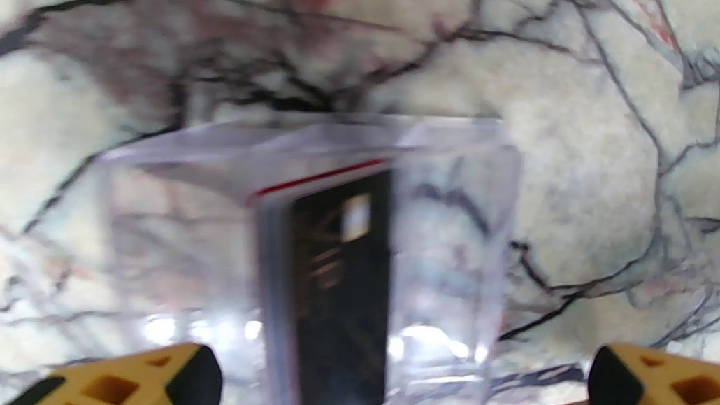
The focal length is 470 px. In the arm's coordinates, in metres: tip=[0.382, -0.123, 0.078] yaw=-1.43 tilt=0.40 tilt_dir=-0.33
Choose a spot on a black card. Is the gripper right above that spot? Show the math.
Black card: pixel (340, 224)
Going straight down, the gripper lands at: (362, 306)
Gap right in the image ≈ -0.006 m
Gap up in the image ≈ 0.025 m
Image right, in the arm's axes = (cos(yaw), sin(yaw)) = (cos(-1.43), sin(-1.43)) = (0.140, -0.990)
Image up, in the arm's axes = (-sin(yaw), cos(yaw)) = (0.990, 0.140)
Move = gap right · image right + gap up · image up = -0.006 · (0.140, -0.990) + 0.025 · (0.990, 0.140) = (0.024, 0.009) m
Target = tip + move = (0.382, -0.123) + (0.024, 0.009) = (0.406, -0.114) m
Distance to move = √(0.024² + 0.009²) = 0.026 m
Lined up (within 0.02 m)? 0.026 ≥ 0.02, so no
